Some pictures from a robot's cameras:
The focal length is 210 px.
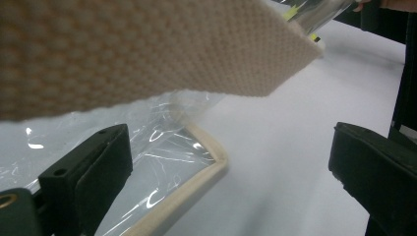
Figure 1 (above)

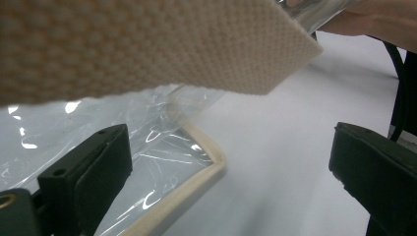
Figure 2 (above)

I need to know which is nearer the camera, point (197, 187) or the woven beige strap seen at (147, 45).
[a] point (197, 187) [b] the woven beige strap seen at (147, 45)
b
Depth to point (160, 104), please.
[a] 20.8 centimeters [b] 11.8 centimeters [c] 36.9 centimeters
a
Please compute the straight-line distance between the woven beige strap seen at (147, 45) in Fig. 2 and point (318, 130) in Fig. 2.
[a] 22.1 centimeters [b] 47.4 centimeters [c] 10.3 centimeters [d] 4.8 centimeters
a
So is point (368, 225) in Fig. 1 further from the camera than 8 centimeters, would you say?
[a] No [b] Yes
b
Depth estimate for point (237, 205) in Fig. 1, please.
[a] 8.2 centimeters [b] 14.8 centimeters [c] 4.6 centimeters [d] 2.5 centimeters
b
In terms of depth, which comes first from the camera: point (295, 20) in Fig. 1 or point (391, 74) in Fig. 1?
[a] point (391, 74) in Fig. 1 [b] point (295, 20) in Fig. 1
b
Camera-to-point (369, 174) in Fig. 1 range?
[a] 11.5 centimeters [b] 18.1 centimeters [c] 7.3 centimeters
c
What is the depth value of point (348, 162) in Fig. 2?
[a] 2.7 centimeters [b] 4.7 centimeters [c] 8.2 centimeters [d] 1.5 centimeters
c
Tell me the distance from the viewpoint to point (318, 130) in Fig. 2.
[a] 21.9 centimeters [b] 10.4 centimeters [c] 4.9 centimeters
a
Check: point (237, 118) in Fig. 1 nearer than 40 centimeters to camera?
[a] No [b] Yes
b
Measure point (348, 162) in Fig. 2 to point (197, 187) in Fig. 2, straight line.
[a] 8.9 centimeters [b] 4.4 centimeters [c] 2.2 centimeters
a
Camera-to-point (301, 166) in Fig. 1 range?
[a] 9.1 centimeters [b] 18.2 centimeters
b
